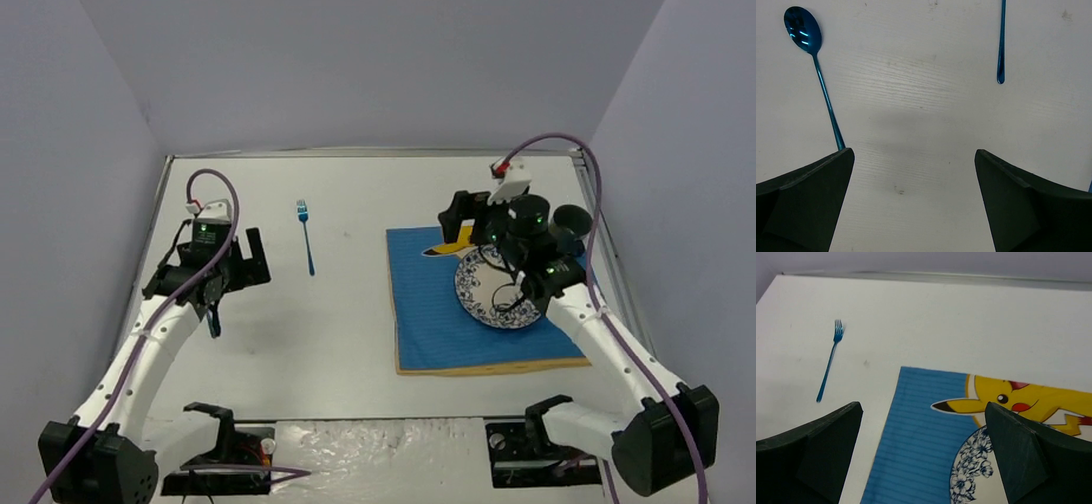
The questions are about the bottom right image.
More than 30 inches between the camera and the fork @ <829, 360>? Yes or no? No.
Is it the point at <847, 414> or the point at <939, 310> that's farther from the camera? point at <939, 310>
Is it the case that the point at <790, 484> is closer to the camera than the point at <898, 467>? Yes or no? Yes.
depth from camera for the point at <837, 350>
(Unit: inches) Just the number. 20.1
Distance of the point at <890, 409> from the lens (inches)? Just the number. 16.2
